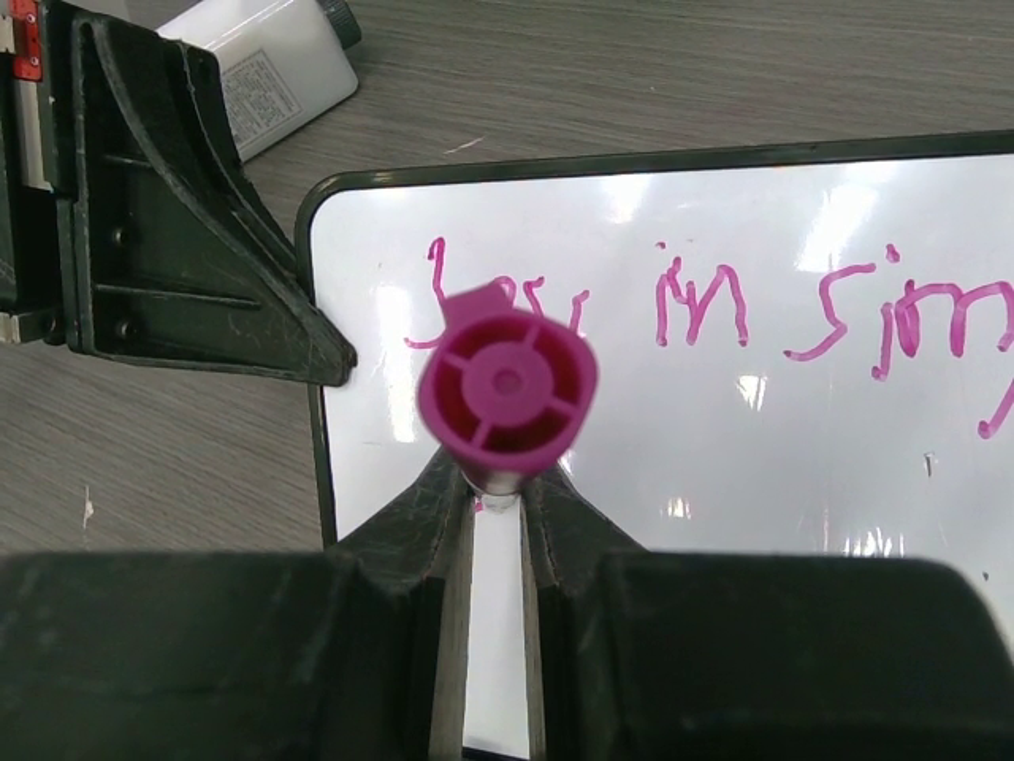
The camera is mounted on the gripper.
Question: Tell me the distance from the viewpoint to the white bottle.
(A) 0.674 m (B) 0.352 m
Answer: (B) 0.352 m

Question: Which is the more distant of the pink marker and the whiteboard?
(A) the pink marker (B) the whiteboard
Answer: (B) the whiteboard

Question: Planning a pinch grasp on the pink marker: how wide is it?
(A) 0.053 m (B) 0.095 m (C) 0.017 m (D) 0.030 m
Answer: (C) 0.017 m

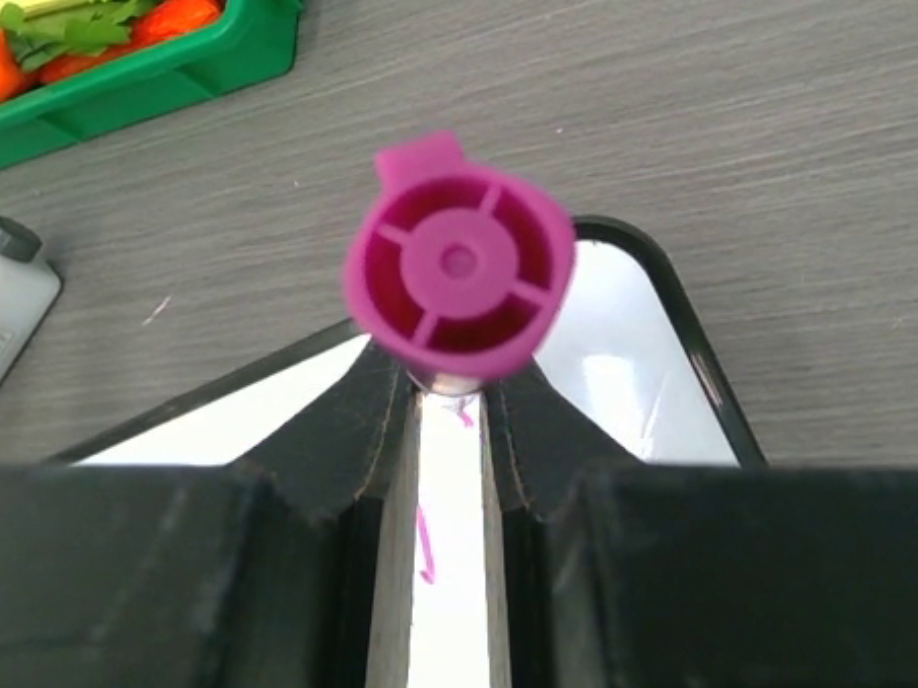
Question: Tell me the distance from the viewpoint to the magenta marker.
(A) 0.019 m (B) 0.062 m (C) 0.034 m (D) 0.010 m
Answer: (B) 0.062 m

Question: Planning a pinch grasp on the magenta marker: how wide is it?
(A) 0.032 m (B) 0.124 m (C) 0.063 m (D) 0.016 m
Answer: (D) 0.016 m

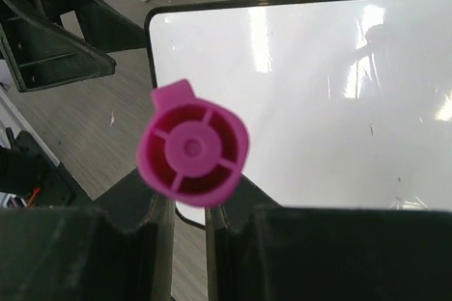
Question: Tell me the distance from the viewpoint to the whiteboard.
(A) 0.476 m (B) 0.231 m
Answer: (B) 0.231 m

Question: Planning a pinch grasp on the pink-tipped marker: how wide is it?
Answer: 0.018 m

